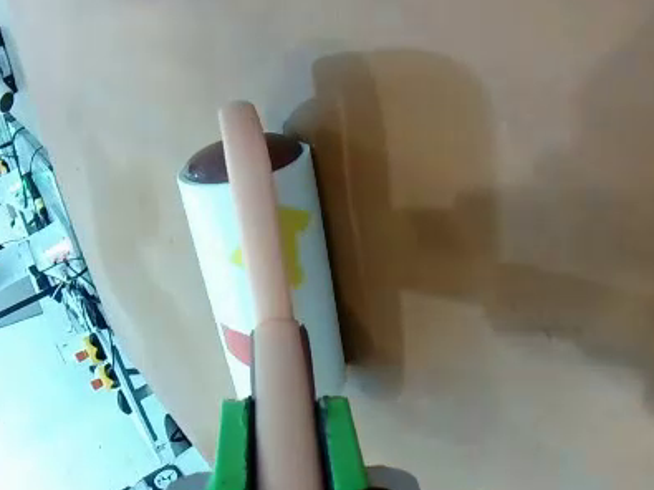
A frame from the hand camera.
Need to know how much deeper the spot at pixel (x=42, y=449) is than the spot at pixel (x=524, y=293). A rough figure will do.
129 inches.
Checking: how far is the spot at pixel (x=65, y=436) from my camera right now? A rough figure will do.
139 inches.
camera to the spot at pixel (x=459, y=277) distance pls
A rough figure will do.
7 inches.
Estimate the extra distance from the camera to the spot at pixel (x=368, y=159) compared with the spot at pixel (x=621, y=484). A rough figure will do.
2 inches.
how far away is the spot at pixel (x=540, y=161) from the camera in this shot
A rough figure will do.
5 inches.
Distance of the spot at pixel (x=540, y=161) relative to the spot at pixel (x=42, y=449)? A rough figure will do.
159 inches.
